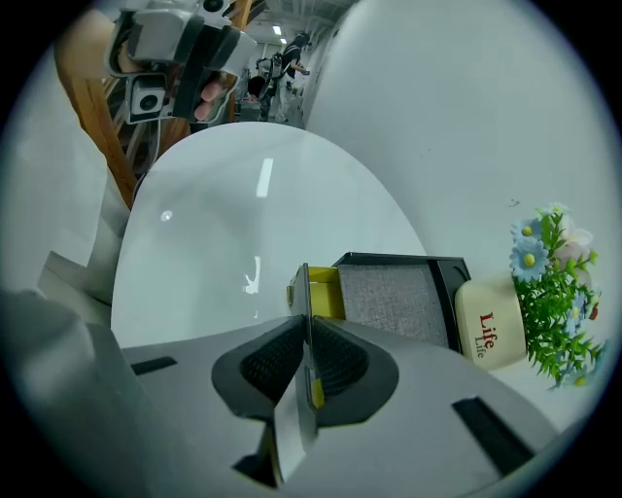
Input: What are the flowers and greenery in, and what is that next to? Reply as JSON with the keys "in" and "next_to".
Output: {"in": "cream pot", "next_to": "black-framed grey box"}
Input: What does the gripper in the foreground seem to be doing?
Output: Handling a yellow and white object
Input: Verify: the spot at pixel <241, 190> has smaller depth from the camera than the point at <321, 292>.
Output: no
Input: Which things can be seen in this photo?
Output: There is a white table, a black-framed grey box, something yellow and white at the gripper's jaws, a cream pot of artificial-looking flowers, and another gripper device with a hand on it.
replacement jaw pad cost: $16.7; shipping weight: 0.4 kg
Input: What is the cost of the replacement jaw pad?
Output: The replacement jaw pad costs $16.7.
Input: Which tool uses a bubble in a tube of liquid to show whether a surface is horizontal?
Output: A spirit level
